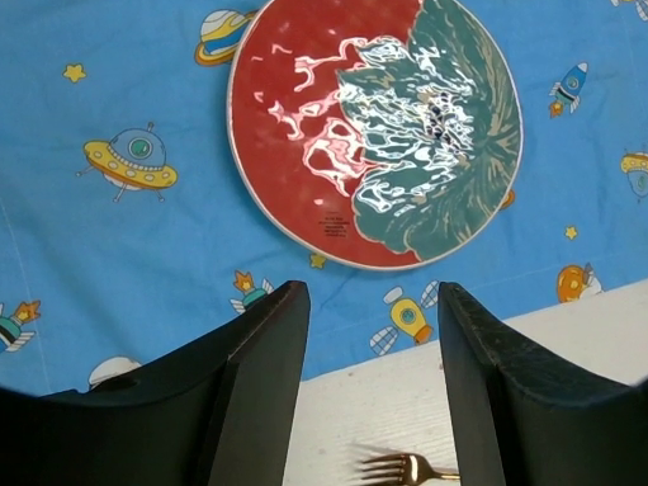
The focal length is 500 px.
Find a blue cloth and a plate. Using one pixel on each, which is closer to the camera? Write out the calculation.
Blue cloth: pixel (129, 277), depth ≈ 31.5 cm
Plate: pixel (375, 128), depth ≈ 35.9 cm
Depths: 31.5 < 35.9
Closer: blue cloth
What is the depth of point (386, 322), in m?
0.363
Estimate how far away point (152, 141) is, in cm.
32.2
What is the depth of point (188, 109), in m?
0.330
